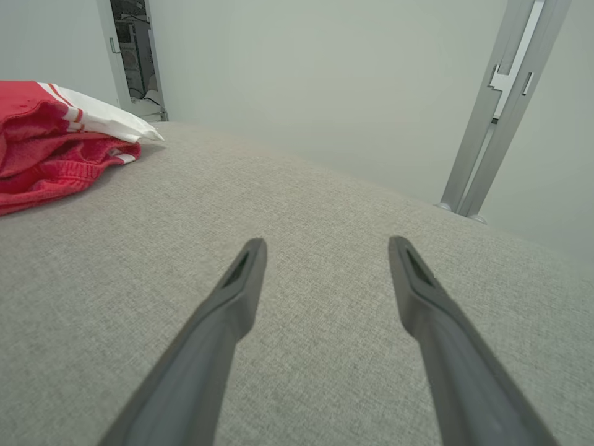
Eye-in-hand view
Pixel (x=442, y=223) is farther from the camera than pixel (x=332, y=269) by 73 millimetres.
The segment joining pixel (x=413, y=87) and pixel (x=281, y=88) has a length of 328 millimetres.
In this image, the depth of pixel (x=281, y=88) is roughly 755 millimetres.
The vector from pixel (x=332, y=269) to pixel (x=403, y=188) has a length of 494 millimetres.
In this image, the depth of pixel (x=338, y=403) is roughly 149 millimetres.
